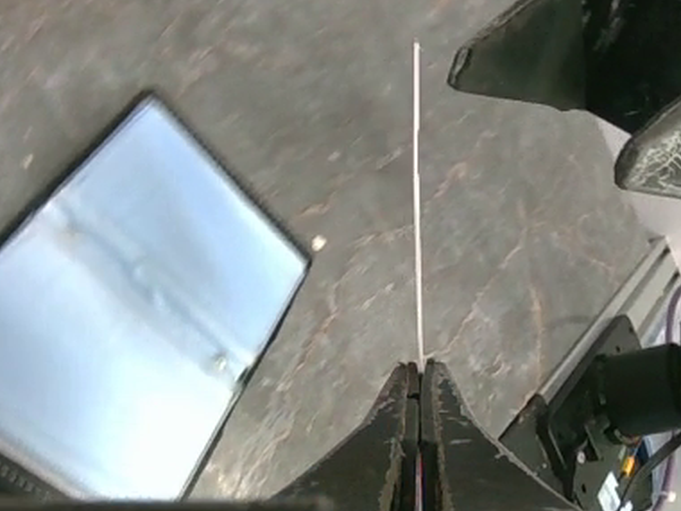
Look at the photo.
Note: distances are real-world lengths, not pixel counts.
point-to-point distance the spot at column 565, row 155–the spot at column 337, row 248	33 centimetres.
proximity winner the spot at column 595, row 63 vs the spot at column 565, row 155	The spot at column 595, row 63.
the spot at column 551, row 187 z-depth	57 centimetres.
